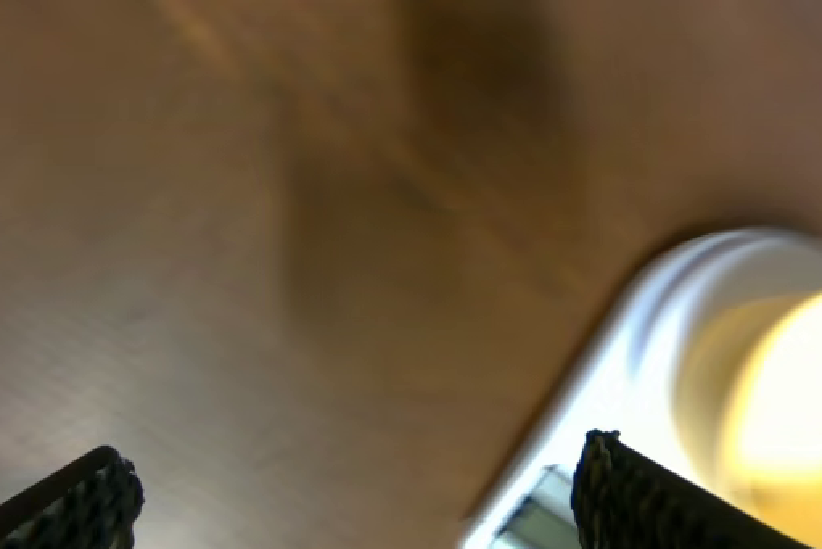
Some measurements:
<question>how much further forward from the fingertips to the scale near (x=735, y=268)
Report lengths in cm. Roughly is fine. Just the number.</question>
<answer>14</answer>
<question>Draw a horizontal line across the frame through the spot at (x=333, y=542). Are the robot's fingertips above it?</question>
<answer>yes</answer>
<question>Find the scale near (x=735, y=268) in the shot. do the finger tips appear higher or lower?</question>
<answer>lower</answer>
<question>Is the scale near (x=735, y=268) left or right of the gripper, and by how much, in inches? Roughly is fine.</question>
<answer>right 7</answer>
